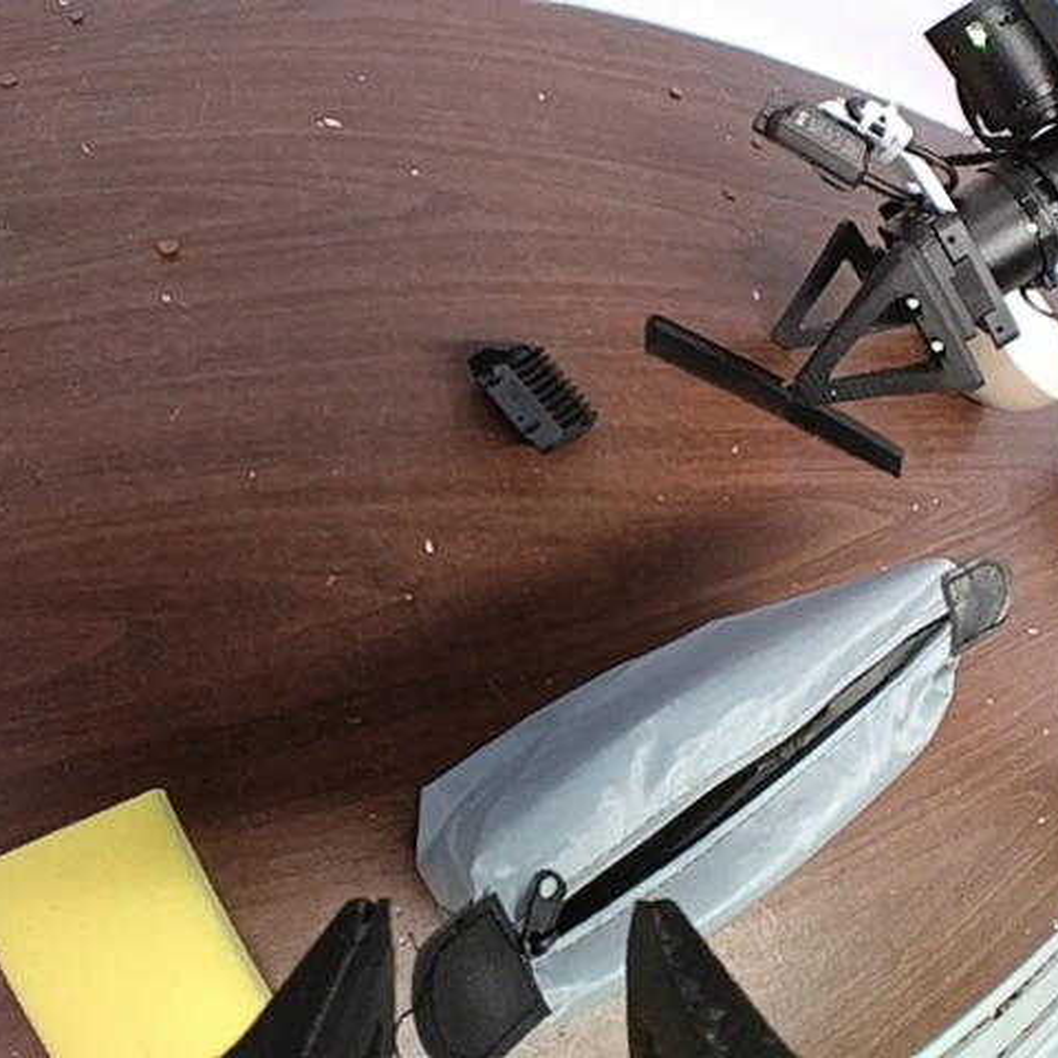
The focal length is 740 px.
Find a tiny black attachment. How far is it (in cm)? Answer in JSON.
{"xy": [516, 375], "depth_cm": 30.9}
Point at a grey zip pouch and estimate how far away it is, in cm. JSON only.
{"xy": [697, 770], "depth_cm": 17.4}
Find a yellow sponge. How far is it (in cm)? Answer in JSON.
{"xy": [111, 935], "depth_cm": 17.2}
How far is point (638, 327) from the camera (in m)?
0.351
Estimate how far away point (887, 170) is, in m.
0.276
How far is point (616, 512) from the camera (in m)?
0.309
